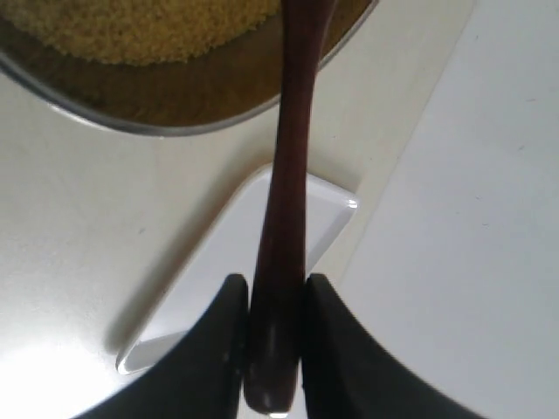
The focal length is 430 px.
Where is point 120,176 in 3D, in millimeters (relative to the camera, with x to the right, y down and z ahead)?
(-74, -7, 202)

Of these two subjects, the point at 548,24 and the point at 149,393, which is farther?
the point at 548,24

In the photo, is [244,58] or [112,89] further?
[244,58]

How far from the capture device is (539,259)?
0.448m

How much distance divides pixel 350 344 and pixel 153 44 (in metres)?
0.092

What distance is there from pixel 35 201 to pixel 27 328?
0.280 ft

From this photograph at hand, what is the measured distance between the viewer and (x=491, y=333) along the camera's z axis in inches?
20.93

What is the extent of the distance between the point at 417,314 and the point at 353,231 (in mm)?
154

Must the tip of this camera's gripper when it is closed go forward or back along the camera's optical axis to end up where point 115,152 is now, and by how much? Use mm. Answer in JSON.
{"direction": "forward", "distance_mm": 70}

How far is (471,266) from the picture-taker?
0.513 m

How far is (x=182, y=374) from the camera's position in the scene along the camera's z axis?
0.071 metres

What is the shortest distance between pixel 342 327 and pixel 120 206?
15.7 centimetres

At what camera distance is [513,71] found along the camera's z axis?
1.282 feet

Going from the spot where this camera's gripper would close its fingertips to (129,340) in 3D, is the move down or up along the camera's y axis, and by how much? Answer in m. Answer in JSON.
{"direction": "down", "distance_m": 0.072}

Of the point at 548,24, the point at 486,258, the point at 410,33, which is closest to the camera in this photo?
the point at 410,33

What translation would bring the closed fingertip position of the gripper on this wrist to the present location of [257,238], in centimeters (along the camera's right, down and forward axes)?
(-1.7, 0.9, 24.2)

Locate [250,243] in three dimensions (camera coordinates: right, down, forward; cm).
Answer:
(-2.3, 4.4, 35.7)

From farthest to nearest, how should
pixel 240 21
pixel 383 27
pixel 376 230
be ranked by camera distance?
pixel 376 230 > pixel 383 27 > pixel 240 21

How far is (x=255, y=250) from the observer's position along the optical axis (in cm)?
37.5

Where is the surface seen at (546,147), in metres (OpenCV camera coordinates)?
(0.245, -0.039, 0.398)

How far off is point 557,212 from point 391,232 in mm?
207

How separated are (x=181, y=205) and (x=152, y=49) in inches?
5.61

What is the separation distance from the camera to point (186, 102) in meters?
0.121

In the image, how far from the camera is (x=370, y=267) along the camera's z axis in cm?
64.5

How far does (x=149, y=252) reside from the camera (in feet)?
0.852

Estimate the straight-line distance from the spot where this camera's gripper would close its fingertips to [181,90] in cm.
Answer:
6.7

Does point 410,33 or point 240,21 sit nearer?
point 240,21
